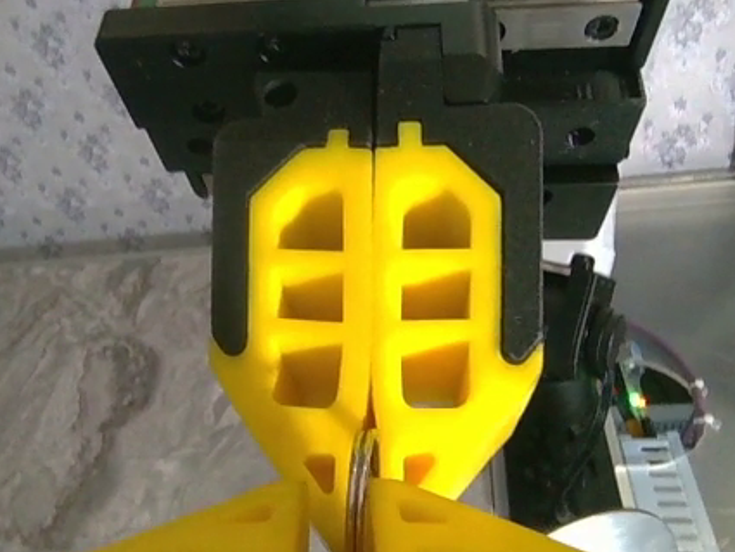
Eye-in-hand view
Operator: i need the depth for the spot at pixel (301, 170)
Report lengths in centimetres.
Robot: 10.9 cm or so.
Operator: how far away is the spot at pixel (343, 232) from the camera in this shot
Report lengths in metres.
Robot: The camera is 0.112 m from the spot at pixel (343, 232).
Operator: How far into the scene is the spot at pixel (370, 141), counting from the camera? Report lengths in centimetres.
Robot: It's 11.1 cm away.
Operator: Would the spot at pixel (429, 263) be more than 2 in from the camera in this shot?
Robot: Yep
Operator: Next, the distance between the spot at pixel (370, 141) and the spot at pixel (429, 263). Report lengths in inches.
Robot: Close to 0.9 in.
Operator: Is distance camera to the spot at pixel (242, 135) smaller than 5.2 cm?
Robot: Nope
